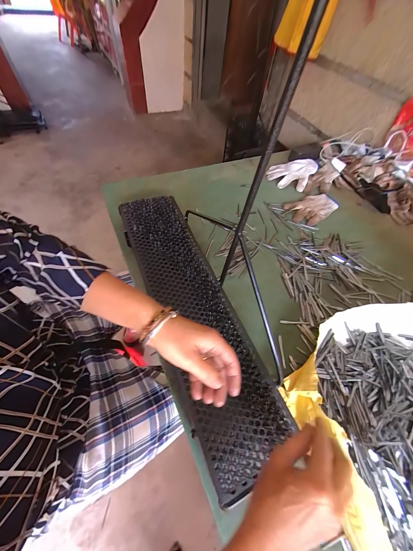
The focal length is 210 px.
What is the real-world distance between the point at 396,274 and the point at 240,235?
548 mm

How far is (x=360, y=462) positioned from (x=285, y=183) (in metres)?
0.764

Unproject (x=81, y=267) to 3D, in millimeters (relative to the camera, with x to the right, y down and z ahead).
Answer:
(-165, -10, 283)

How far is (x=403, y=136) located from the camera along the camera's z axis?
0.795 meters

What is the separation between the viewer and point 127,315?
0.859ft

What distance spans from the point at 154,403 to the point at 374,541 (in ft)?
1.210

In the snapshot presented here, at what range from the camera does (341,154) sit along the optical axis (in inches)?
35.44

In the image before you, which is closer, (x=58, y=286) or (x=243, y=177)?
(x=58, y=286)

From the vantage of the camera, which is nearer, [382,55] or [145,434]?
[145,434]

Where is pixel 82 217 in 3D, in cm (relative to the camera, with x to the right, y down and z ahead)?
(-87.1, -40.4, 150.5)

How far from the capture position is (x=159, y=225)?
51.1cm

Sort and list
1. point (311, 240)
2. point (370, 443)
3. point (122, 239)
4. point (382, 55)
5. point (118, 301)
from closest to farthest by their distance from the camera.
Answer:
point (118, 301)
point (370, 443)
point (122, 239)
point (311, 240)
point (382, 55)

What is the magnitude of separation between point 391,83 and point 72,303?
48.84 inches

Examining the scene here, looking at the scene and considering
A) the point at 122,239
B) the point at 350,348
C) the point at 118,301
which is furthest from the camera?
the point at 122,239

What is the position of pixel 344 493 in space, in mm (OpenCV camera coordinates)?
(133, 210, 207)

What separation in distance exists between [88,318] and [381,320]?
0.661 meters

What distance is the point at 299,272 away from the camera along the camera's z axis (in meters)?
0.577

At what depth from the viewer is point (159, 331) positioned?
0.245 metres

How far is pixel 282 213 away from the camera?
2.320ft

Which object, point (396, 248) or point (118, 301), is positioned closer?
point (118, 301)

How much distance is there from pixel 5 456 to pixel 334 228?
2.681ft

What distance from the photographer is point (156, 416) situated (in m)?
0.410

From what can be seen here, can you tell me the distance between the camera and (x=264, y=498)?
209 mm
